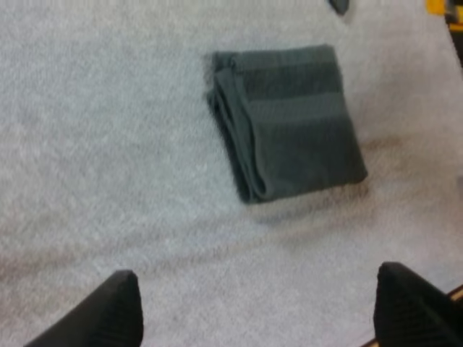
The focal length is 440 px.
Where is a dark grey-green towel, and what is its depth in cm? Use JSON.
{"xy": [277, 103], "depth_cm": 44.7}
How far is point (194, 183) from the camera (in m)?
0.390
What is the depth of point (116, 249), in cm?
34.7
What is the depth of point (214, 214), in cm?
39.4
